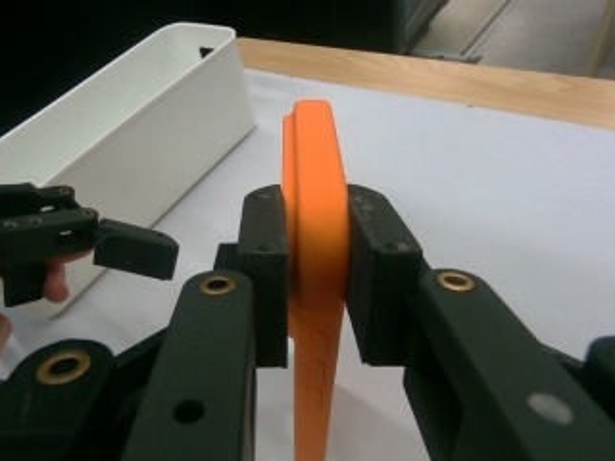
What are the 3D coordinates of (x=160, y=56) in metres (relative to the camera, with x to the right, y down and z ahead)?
(-0.146, -0.173, 0.405)

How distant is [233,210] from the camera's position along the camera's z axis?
0.352 m

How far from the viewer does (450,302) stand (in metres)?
0.070

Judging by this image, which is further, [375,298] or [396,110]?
[396,110]

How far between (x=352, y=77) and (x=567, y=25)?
5.771 ft

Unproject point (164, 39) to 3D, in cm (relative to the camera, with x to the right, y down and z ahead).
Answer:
(-14.1, -18.9, 40.2)

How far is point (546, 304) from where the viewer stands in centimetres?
25.0

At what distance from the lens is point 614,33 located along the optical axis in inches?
57.00

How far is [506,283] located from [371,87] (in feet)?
0.934

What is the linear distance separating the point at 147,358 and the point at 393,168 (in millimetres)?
306

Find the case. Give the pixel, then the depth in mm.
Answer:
(316, 221), 88 mm

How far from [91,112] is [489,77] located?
0.393m

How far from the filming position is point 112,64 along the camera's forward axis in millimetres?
369

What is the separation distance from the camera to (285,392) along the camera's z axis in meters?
0.241

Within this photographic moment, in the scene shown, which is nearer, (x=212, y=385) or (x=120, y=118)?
(x=212, y=385)

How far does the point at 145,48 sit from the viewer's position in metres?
0.390

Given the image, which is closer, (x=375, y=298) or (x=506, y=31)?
(x=375, y=298)

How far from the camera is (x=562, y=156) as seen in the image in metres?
0.322
